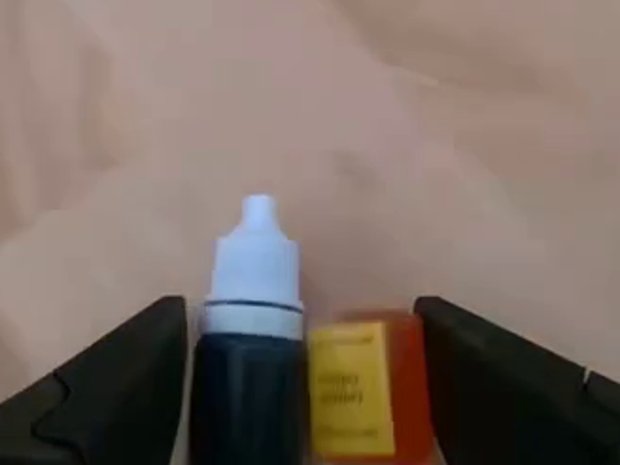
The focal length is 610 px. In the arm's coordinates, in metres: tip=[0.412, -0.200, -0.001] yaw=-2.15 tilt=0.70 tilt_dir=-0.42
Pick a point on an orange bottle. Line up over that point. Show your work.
Orange bottle: pixel (356, 392)
Spot straight below the gripper: (303, 329)
Offset right in the image: about 0.008 m
Offset up in the image: about -0.012 m
Image right, in the arm's axes = (cos(yaw), sin(yaw)) = (cos(-2.15), sin(-2.15)) = (-0.547, -0.837)
Image up, in the arm's axes = (-sin(yaw), cos(yaw)) = (0.837, -0.547)
Move = offset right * image right + offset up * image up = 0.008 * (-0.547, -0.837) + (-0.012) * (0.837, -0.547) = (-0.014, 0.000) m
Target = tip + move = (0.412, -0.200) + (-0.014, 0.000) = (0.398, -0.200) m
Distance to move = sqrt((-0.014)^2 + 0.000^2) = 0.014 m
Already lined up (within 0.02 m)? 0.014 < 0.02, so yes
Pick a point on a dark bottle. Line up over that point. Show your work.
Dark bottle: pixel (246, 397)
Spot straight below the gripper: (303, 329)
Offset right in the image: about -0.008 m
Offset up in the image: about -0.013 m
Image right, in the arm's axes = (cos(yaw), sin(yaw)) = (cos(-2.15), sin(-2.15)) = (-0.547, -0.837)
Image up, in the arm's axes = (-sin(yaw), cos(yaw)) = (0.837, -0.547)
Move = offset right * image right + offset up * image up = -0.008 * (-0.547, -0.837) + (-0.013) * (0.837, -0.547) = (-0.007, 0.014) m
Target = tip + move = (0.412, -0.200) + (-0.007, 0.014) = (0.405, -0.186) m
Distance to move = sqrt((-0.007)^2 + 0.014^2) = 0.016 m
Already lined up (within 0.02 m)? 0.016 < 0.02, so yes
